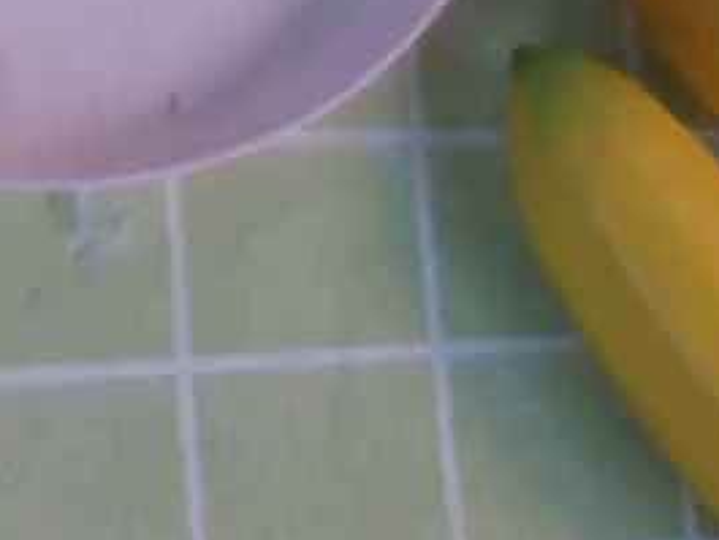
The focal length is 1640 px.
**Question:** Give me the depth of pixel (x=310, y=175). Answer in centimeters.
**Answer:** Roughly 33.1 centimeters.

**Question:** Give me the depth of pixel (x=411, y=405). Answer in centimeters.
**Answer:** Roughly 29.0 centimeters.

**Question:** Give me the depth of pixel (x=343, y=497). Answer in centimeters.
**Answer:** Roughly 27.3 centimeters.

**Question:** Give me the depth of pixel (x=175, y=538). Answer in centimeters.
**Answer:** Roughly 26.1 centimeters.

